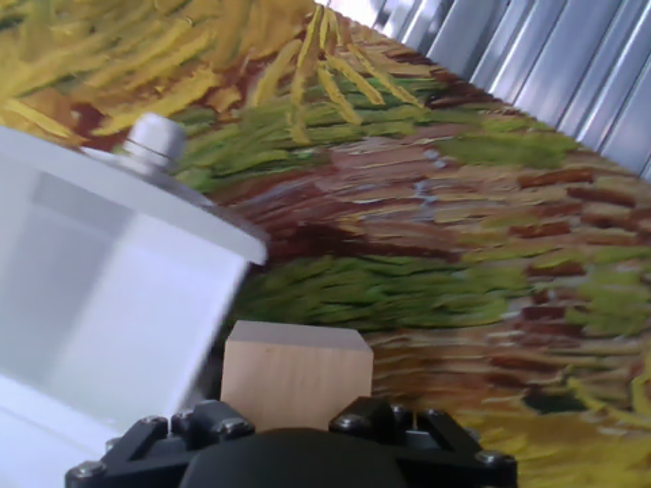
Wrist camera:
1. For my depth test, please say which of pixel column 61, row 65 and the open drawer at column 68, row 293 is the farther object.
pixel column 61, row 65
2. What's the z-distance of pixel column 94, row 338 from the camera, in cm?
39.8 centimetres
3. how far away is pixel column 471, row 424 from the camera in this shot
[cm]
51.4 centimetres
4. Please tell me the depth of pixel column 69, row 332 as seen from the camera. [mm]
398 millimetres
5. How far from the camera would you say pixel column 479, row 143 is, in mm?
497 millimetres
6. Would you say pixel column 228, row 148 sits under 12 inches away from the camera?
nope
